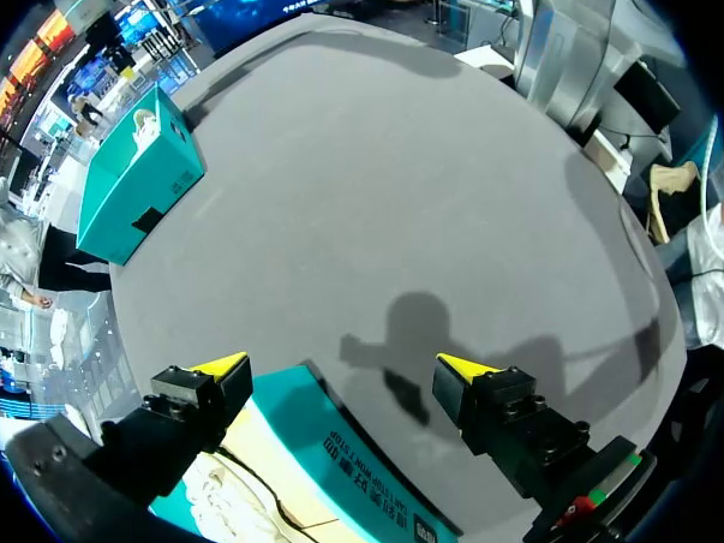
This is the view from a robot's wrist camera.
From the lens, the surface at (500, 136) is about 13.3 in away.
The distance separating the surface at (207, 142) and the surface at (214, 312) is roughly 14.9 in.
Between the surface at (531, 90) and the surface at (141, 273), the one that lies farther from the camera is the surface at (531, 90).
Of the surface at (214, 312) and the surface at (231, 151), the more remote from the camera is the surface at (231, 151).
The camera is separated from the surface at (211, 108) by 18.4 in.
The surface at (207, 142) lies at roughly 16.8 in from the camera.
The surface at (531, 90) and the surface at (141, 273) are 44.1 in apart.
